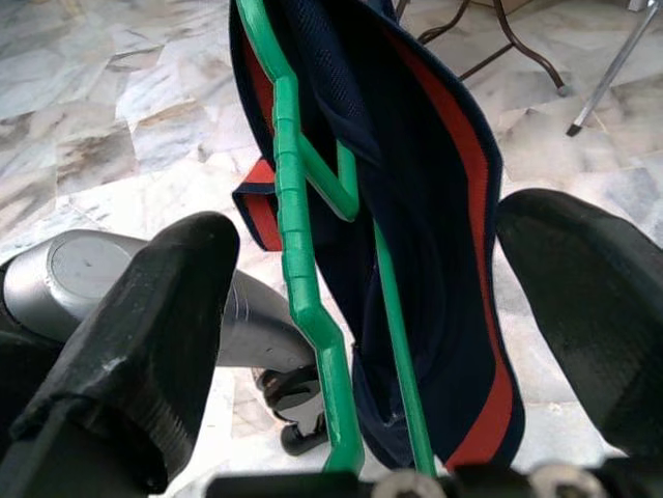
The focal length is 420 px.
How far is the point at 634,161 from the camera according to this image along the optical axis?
42.90 inches

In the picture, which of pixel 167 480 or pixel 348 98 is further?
pixel 348 98

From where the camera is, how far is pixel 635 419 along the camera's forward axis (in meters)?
0.064

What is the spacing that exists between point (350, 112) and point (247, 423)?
800 millimetres

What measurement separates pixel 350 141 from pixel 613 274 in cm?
9.1

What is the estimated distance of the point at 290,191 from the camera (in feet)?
0.328

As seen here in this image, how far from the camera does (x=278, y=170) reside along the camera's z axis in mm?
105

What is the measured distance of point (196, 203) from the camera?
109.1cm

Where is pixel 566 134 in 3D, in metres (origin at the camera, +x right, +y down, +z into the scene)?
(0.684, -0.324, 1.225)

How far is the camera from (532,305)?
0.091m

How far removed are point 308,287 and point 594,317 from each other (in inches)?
2.11

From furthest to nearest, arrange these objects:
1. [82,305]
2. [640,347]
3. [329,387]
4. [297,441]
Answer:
1. [297,441]
2. [82,305]
3. [329,387]
4. [640,347]

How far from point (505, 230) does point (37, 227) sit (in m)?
1.350

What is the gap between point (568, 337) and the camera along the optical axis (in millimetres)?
78

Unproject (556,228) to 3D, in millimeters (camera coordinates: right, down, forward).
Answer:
(43, -3, 80)

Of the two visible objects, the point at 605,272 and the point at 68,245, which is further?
the point at 68,245

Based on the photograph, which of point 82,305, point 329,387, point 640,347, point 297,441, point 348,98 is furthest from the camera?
point 297,441

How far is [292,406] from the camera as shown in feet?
1.633

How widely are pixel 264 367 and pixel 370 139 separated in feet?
1.129

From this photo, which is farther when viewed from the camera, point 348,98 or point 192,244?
point 348,98

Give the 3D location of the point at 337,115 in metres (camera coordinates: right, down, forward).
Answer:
(0.001, -0.042, 0.136)

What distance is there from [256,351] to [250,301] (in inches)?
2.00

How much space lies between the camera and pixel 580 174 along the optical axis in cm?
110.5
